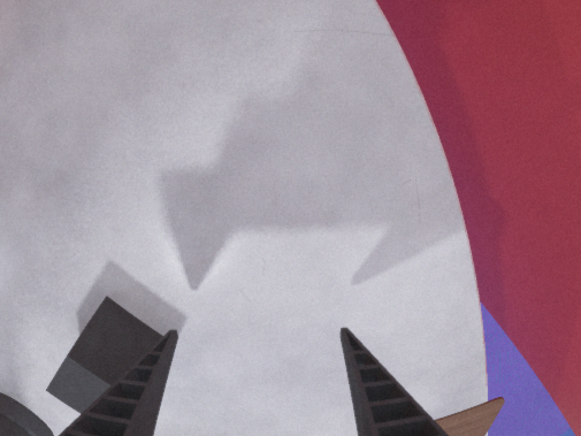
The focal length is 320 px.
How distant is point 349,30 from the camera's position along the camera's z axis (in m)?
0.11

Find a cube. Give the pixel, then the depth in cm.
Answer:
(101, 356), 12.2 cm

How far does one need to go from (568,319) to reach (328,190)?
19.71 inches

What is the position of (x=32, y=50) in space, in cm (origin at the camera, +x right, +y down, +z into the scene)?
(-11.9, -8.1, 10.0)

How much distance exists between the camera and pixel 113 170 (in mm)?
127

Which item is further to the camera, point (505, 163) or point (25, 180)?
point (505, 163)

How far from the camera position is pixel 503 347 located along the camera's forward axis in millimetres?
1423

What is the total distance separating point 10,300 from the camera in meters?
0.15

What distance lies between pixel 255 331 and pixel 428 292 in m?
0.10

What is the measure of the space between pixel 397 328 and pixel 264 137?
12.8 cm

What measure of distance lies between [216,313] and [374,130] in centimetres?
11.8

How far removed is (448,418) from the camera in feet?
0.71

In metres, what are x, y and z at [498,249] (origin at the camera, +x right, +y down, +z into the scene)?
(0.422, 0.058, 0.551)

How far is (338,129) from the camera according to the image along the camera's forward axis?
0.13 meters

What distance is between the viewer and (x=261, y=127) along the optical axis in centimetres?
12.5

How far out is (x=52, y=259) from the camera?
0.14 metres
